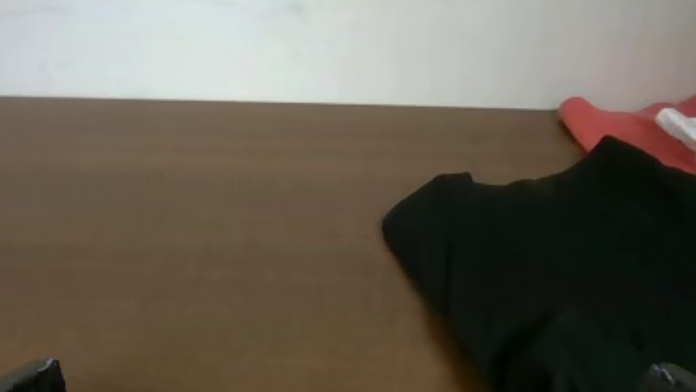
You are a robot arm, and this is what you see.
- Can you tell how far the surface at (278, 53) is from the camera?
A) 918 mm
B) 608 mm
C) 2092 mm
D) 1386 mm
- B)
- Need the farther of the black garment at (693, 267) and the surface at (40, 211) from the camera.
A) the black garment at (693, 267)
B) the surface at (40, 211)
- B)
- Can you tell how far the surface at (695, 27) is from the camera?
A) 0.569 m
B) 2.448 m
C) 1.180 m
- A)
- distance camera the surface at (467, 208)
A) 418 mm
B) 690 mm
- A)
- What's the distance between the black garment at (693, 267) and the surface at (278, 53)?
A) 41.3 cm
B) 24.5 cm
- A)
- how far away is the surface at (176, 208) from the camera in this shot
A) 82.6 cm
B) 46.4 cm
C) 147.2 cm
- B)
